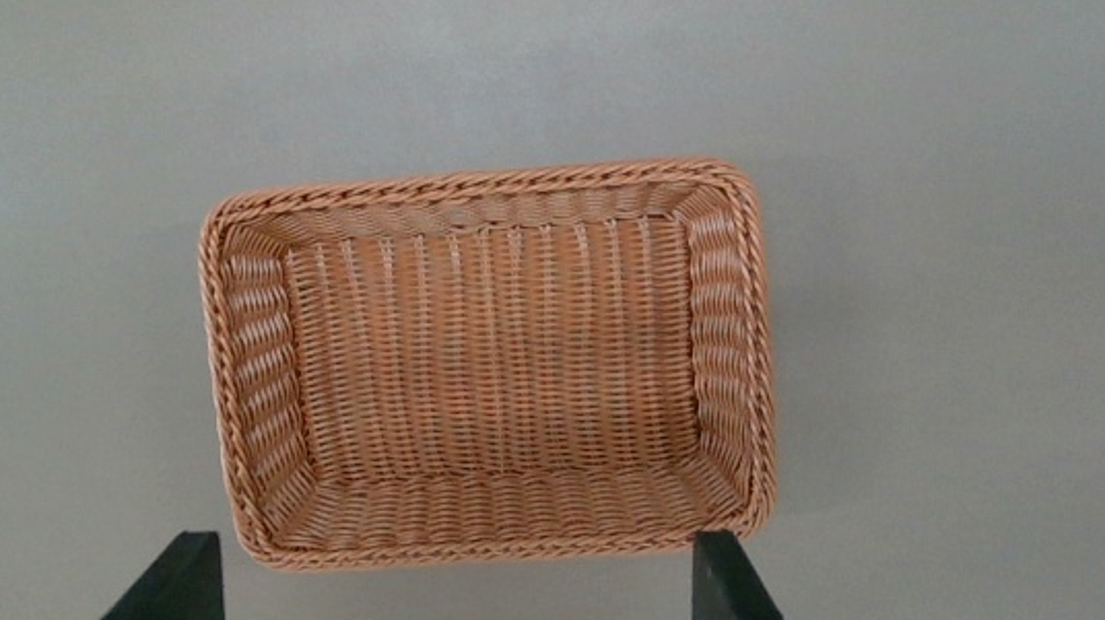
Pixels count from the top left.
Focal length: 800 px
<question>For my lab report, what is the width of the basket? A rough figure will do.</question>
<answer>about 23 cm</answer>
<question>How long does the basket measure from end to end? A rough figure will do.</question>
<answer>about 34 cm</answer>
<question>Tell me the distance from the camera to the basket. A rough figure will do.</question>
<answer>about 51 cm</answer>
